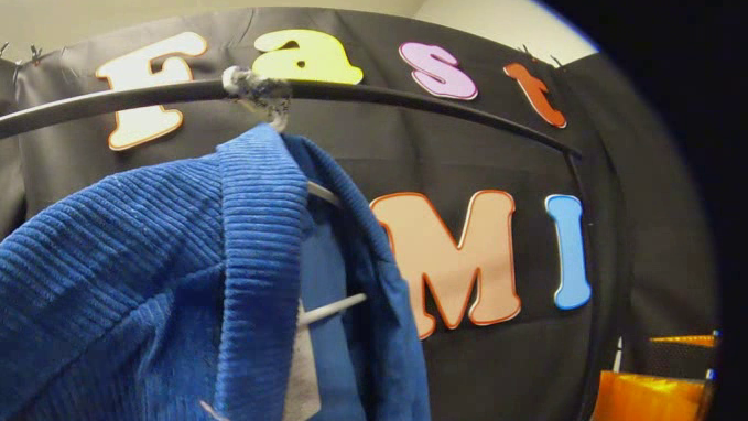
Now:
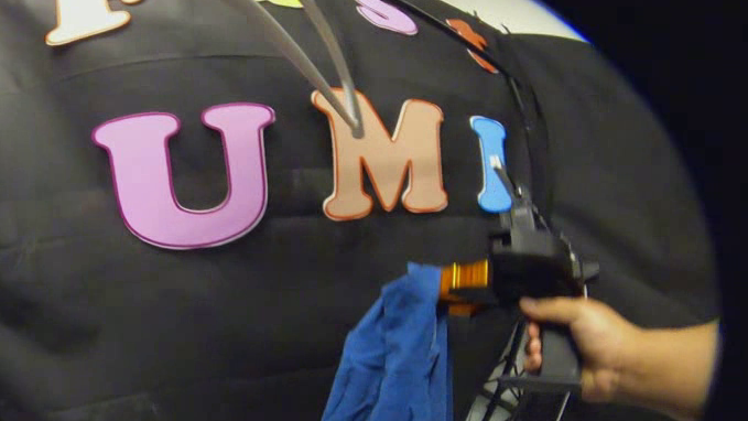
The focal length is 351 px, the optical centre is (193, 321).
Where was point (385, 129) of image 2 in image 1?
[449, 234]
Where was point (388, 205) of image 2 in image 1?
[453, 323]
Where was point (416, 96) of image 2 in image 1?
[484, 185]
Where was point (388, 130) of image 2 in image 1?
[453, 235]
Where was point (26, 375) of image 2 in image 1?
out of view
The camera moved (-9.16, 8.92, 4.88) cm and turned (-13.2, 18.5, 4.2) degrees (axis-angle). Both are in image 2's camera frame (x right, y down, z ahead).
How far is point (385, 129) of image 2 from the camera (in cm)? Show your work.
Same point in image 1: (449, 234)
Lens distortion: too large to triangulate
Depth ≈ 49.0 cm
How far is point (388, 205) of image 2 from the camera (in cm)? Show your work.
Same point in image 1: (453, 323)
Lens distortion: too large to triangulate
Depth ≈ 55.9 cm
